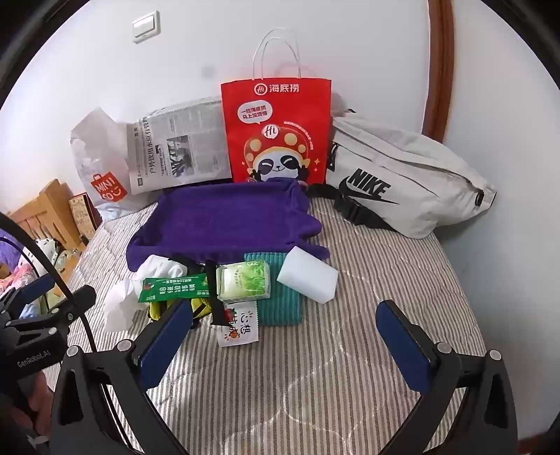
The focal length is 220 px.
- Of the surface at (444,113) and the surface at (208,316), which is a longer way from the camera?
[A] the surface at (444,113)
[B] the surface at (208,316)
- A
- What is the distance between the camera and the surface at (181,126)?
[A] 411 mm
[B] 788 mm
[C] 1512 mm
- A
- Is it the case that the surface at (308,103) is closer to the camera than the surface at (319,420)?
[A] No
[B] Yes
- A
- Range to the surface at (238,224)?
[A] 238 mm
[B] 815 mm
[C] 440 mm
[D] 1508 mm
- C
